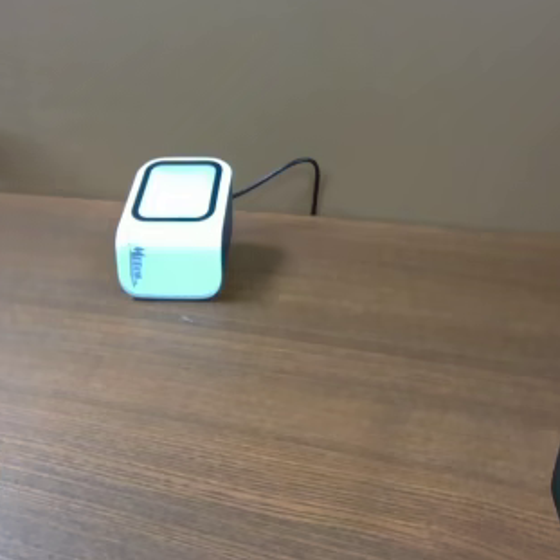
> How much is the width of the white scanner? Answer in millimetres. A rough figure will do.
92
